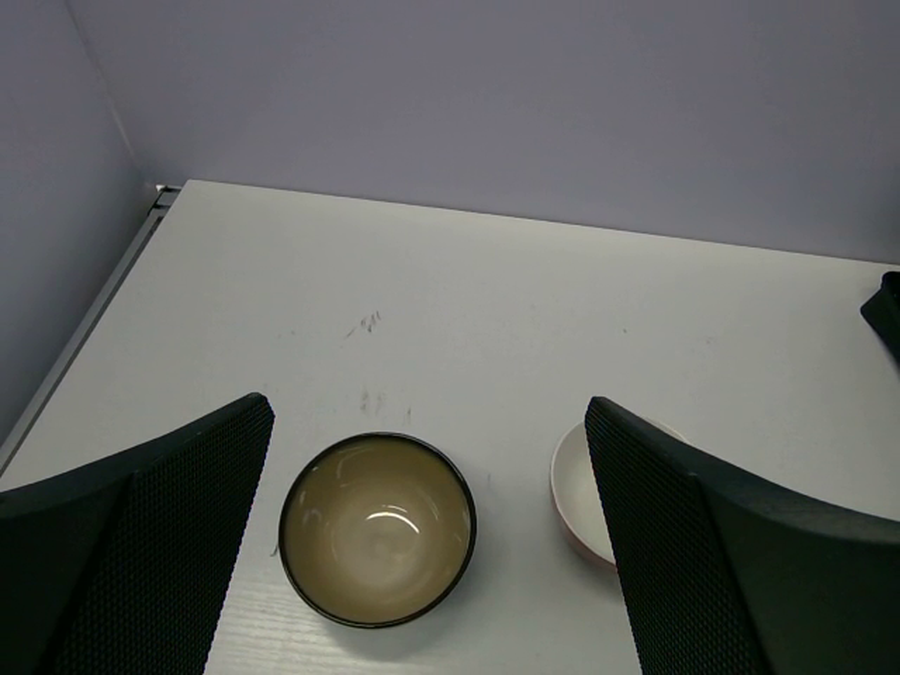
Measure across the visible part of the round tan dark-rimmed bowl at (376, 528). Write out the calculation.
True size ≈ 12.2 cm
Edges: (306, 601), (448, 459)
Size in pixels = √((448 − 306)² + (601 − 459)²) = 201 px
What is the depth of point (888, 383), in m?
0.51
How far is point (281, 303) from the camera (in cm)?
53.0
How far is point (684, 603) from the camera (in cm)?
8.7
